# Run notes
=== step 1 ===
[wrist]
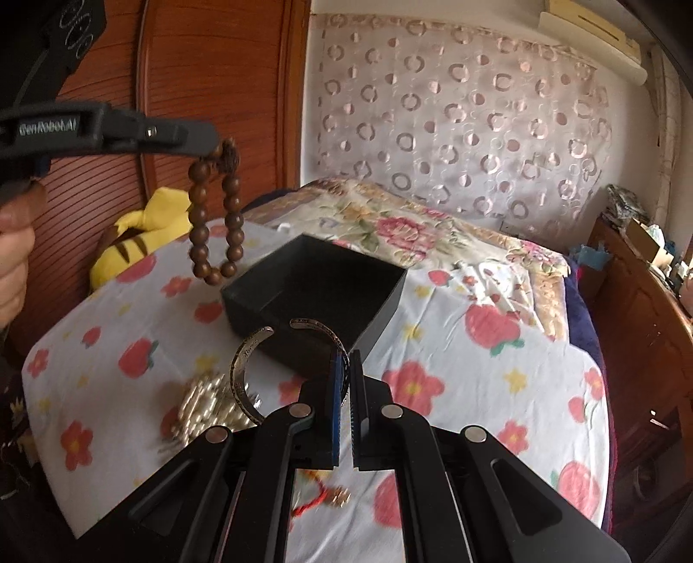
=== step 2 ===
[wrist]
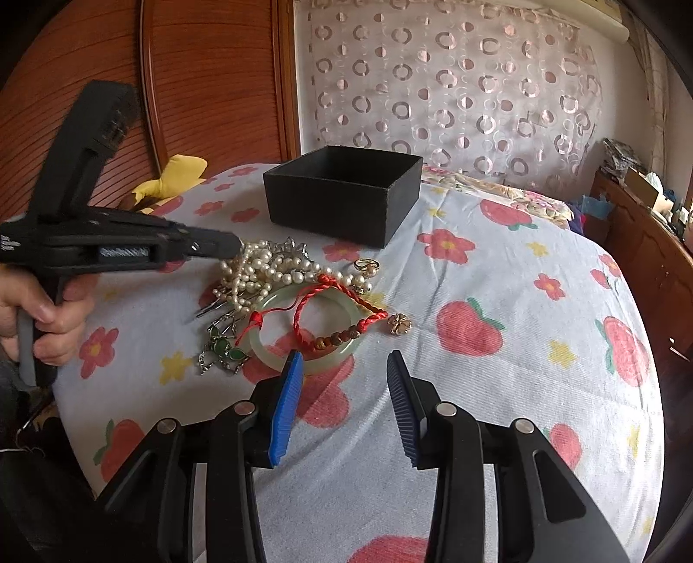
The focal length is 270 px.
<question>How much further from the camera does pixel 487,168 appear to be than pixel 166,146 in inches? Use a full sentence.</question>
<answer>The extra depth of pixel 487,168 over pixel 166,146 is 39.1 inches.</answer>
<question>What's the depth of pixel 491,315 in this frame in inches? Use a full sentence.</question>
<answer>Pixel 491,315 sits 6.7 inches from the camera.</answer>
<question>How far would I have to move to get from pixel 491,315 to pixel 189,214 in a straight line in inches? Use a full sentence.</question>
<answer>Taking depth into account, pixel 491,315 and pixel 189,214 are 14.6 inches apart.</answer>
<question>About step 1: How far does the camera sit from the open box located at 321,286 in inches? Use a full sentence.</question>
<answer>The open box located at 321,286 is at a depth of 12.0 inches.</answer>
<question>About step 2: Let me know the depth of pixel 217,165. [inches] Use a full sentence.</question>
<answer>Pixel 217,165 lies at roughly 35.6 inches from the camera.</answer>
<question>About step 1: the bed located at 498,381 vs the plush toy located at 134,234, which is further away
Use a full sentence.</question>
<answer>In terms of distance to the camera, between the bed located at 498,381 and the plush toy located at 134,234 the larger belongs to the plush toy.</answer>
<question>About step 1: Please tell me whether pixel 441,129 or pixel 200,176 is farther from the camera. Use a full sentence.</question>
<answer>Of pixel 441,129 and pixel 200,176, the camera is farther from pixel 441,129.</answer>
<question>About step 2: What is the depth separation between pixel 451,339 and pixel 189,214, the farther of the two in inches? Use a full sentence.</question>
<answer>Taking pixel 451,339 as the reference, pixel 189,214 is farther away by 6.1 inches.</answer>
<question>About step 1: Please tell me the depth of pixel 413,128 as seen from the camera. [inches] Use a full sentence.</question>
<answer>In camera coordinates, pixel 413,128 has a depth of 64.0 inches.</answer>
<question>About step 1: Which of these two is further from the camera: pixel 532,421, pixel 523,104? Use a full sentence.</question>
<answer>For pixel 532,421 versus pixel 523,104, the deeper object is pixel 523,104.</answer>
